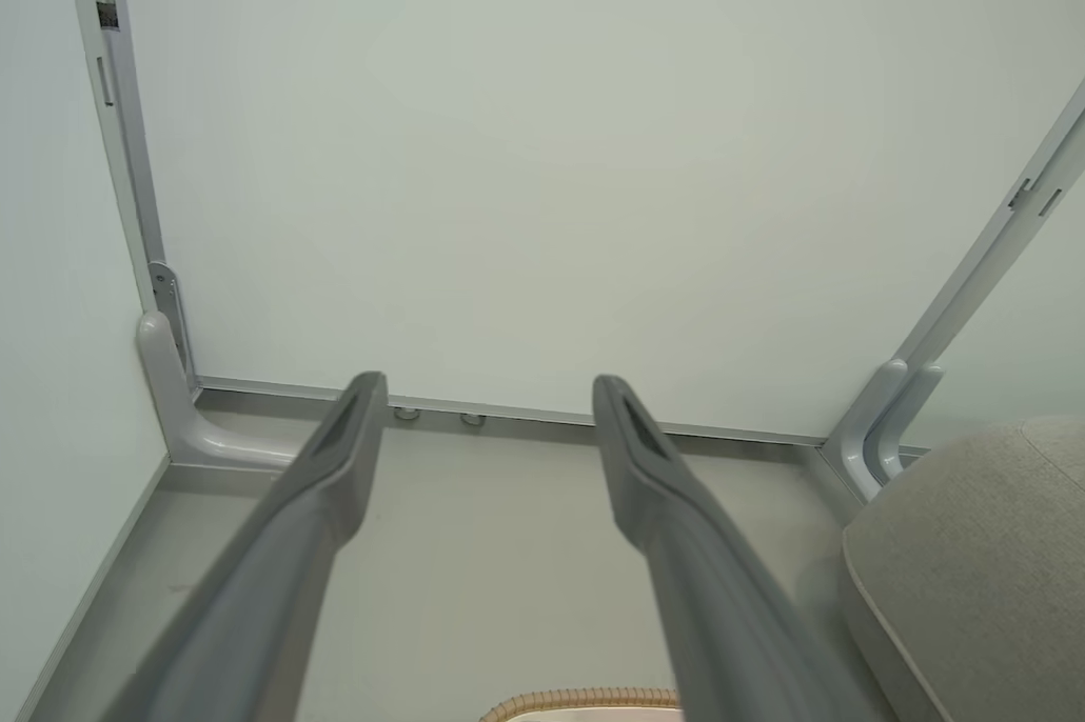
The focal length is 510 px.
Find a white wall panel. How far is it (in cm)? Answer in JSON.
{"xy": [482, 209], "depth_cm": 56.4}
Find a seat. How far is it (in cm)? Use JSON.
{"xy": [978, 558], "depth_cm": 42.7}
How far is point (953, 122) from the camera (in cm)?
53.3
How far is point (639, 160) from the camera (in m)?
0.542
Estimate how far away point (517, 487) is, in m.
0.726
